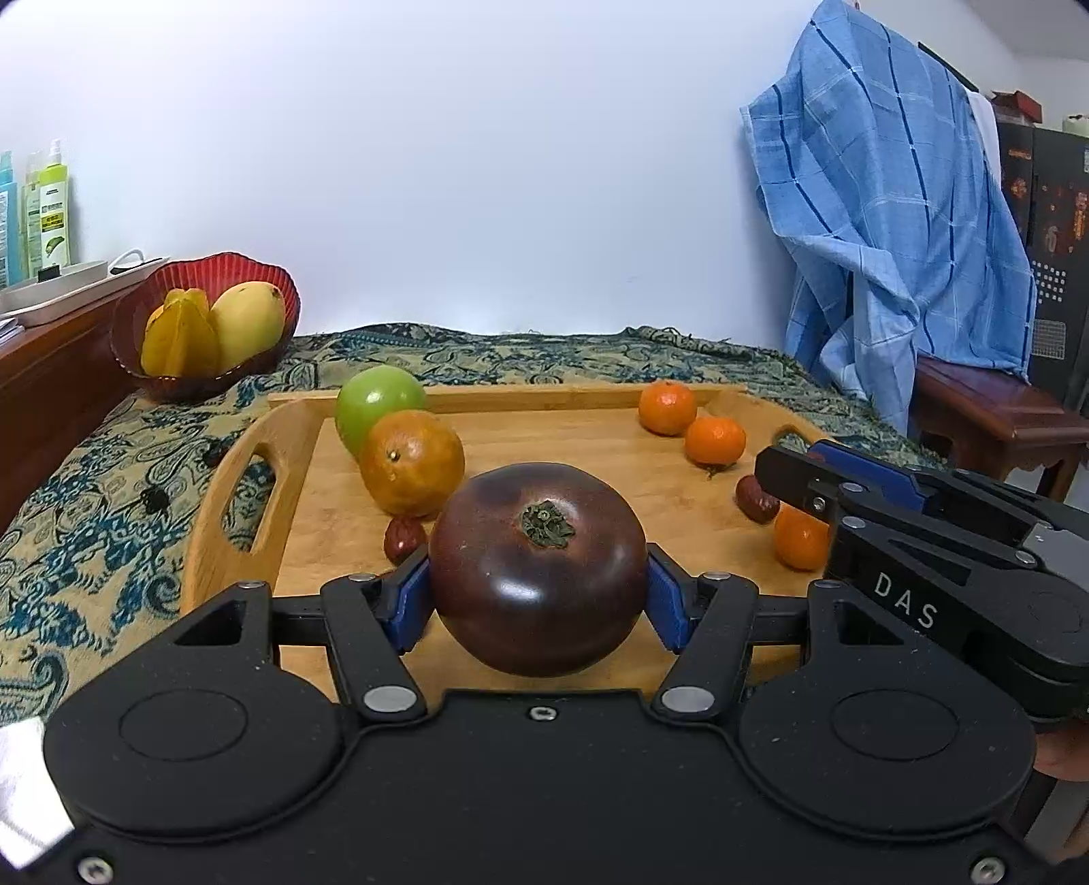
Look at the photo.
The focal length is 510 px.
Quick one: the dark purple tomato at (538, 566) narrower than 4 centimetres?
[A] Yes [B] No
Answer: B
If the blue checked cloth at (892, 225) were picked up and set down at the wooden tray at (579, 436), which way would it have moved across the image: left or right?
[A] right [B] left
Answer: B
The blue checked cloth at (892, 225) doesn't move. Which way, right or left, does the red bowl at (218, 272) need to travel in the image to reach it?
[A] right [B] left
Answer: A
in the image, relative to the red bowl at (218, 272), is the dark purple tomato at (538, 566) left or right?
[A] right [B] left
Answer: A
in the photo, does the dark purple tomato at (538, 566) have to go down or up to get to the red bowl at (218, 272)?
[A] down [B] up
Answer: B
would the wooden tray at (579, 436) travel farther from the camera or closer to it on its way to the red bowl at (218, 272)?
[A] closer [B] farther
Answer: B
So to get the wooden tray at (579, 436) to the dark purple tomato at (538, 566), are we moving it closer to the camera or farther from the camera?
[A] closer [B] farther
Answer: A
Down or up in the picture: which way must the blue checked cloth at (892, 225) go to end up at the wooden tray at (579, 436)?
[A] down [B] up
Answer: A
